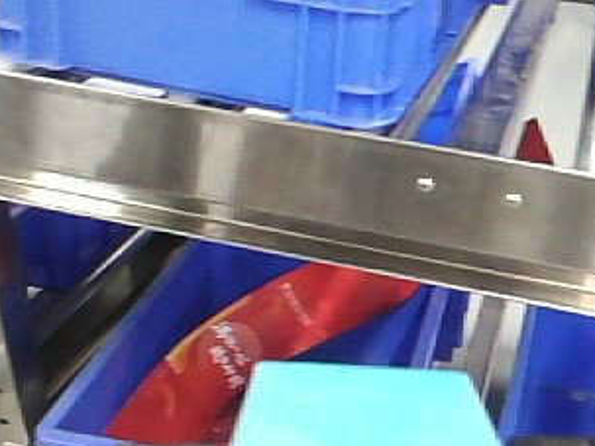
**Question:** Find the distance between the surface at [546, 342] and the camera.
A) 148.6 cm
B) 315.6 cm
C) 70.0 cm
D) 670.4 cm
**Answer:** A

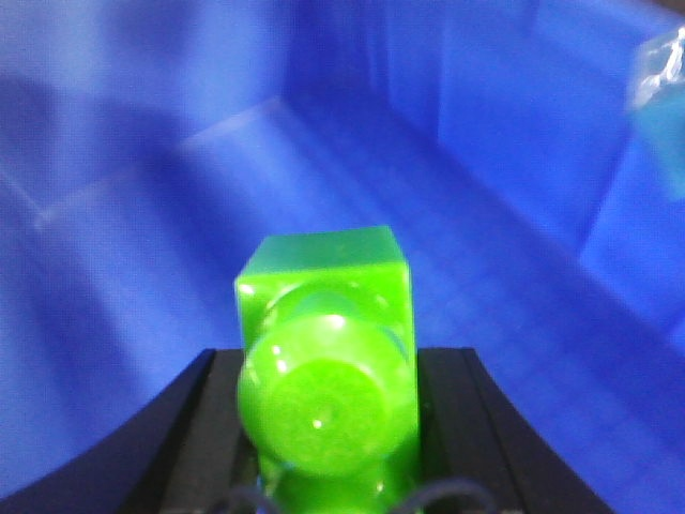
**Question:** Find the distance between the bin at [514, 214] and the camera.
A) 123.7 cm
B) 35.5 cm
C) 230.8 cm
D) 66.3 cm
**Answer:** B

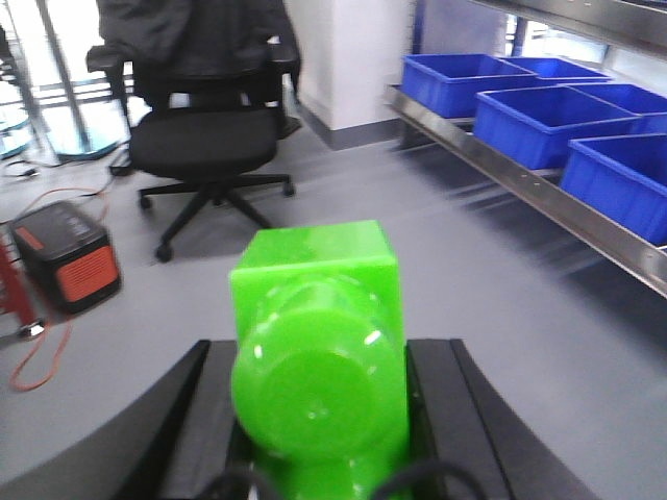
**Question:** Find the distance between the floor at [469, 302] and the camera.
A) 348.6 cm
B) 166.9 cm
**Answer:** B

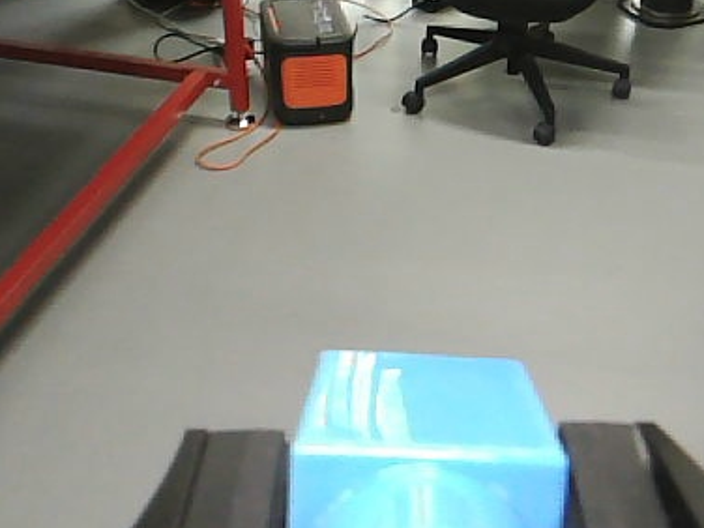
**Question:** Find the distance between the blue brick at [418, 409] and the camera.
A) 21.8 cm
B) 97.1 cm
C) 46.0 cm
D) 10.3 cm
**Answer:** D

